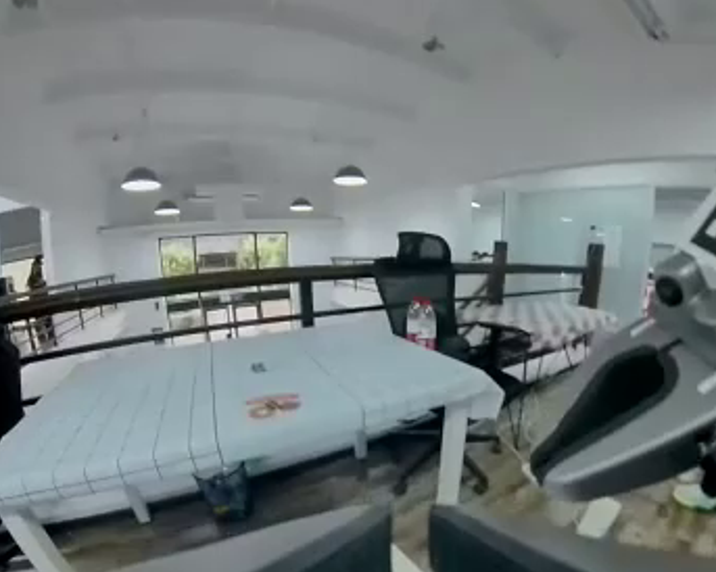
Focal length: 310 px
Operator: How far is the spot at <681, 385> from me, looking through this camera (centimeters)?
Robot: 9.4 cm
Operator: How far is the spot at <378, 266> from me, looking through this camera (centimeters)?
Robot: 145.9 cm
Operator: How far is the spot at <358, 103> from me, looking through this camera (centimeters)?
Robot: 477.6 cm
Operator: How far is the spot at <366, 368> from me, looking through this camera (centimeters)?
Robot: 85.6 cm
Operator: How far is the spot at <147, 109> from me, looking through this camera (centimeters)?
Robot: 403.8 cm
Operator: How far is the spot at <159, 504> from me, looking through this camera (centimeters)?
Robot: 114.5 cm
